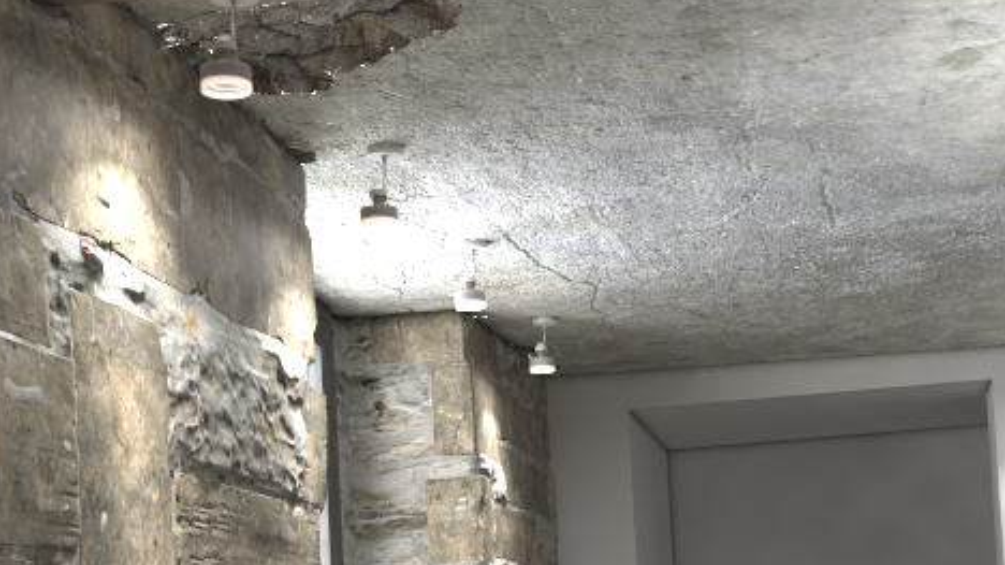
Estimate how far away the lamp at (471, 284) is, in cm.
463.0
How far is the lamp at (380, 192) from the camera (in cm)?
376.3
